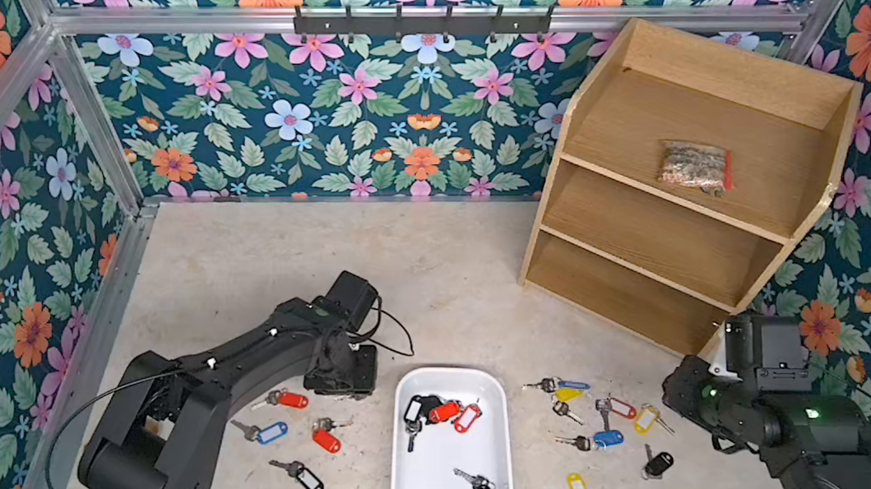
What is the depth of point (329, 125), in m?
1.136
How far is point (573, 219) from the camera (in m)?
0.974
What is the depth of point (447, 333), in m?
1.041
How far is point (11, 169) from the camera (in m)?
0.902
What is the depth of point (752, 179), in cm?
81.1
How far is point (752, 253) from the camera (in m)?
0.921
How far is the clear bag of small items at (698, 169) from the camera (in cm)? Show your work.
Real span ≈ 9.7 cm
Endpoints: (660, 164), (736, 174)
Apparent span = sqrt((736 - 660)^2 + (174 - 164)^2) = 77 px
Focal length ≈ 600 px
Distance = focal length * real span / apparent span = 600 * 9.7 / 77 = 75.6 cm
